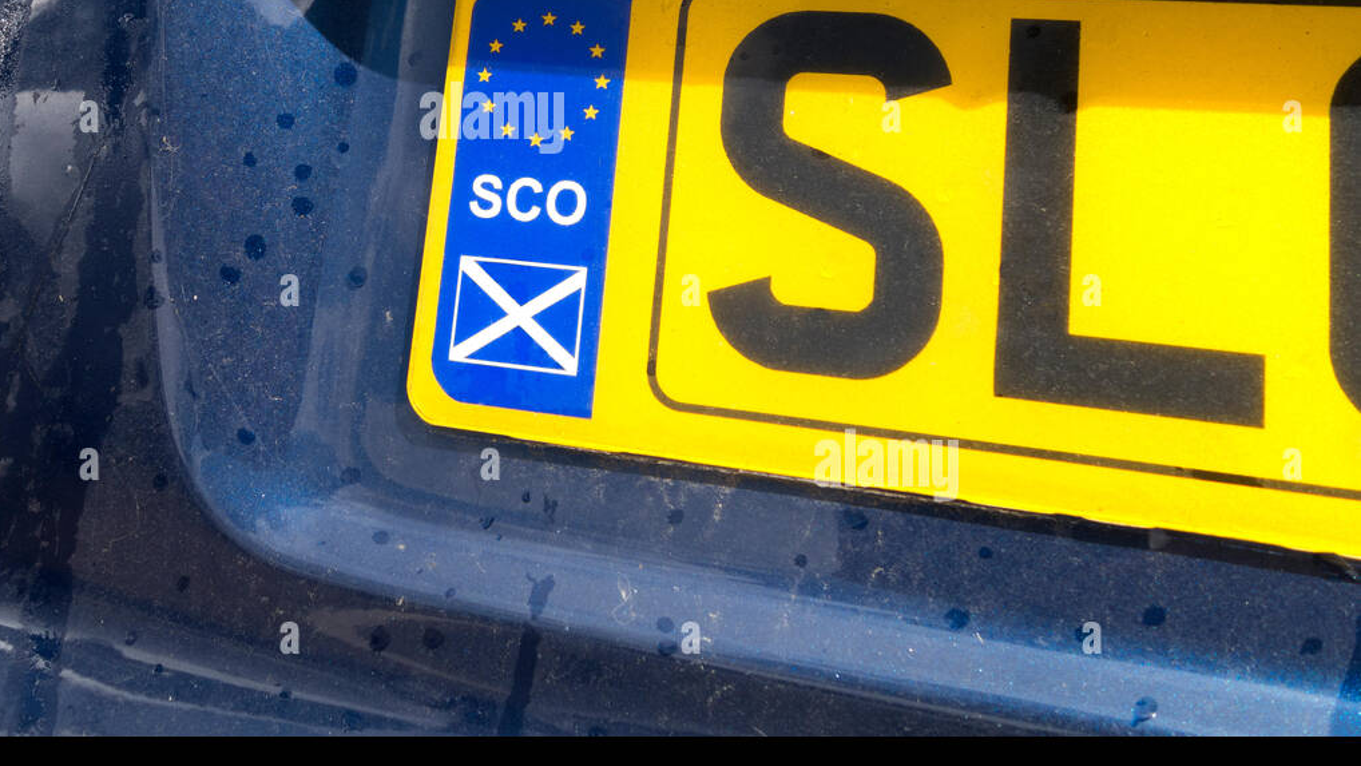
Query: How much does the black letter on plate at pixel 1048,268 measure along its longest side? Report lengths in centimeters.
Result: I make the black letter on plate at pixel 1048,268 about 8.3 centimeters.
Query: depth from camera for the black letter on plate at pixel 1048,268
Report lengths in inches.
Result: 12.1 inches or so.
